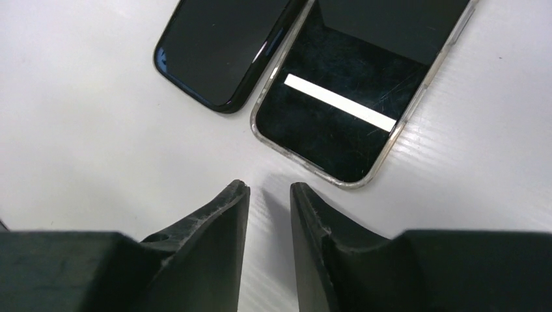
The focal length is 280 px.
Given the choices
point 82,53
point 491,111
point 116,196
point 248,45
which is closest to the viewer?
point 491,111

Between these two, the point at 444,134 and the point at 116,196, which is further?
the point at 116,196

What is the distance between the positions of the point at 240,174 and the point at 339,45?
9.2cm

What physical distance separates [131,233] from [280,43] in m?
0.165

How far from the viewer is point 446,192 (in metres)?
0.134

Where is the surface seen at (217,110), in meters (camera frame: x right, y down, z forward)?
(-0.035, -0.027, 0.173)

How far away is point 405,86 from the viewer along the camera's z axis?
0.136m

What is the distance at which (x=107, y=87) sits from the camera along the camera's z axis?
216 mm

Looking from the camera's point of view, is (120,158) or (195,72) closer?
(195,72)

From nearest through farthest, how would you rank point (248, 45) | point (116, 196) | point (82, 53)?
point (248, 45)
point (116, 196)
point (82, 53)

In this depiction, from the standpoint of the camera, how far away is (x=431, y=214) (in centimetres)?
13.6

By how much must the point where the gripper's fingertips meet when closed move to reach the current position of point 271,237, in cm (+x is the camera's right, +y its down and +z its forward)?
(0.1, 3.0, 1.3)

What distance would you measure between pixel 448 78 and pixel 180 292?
147 millimetres

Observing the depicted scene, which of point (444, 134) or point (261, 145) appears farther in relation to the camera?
point (261, 145)

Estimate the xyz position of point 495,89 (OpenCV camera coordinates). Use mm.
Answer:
(104, -31, 130)

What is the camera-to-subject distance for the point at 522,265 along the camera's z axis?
3.2cm

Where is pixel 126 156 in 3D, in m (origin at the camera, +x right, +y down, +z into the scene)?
(-0.108, 0.001, 0.205)

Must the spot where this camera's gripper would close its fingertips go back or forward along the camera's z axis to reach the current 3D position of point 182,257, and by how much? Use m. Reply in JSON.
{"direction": "back", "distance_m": 0.096}

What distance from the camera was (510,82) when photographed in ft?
0.420

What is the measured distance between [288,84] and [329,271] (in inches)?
4.36

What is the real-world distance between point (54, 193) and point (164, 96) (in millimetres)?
132

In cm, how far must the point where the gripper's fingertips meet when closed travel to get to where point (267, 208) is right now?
2.0

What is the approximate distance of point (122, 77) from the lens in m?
0.212

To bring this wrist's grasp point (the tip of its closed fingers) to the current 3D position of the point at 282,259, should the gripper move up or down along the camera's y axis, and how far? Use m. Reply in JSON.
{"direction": "down", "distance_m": 0.041}

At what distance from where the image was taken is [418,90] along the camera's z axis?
13.4 cm

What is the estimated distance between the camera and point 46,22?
248 mm

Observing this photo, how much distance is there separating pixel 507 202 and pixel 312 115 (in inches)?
3.88
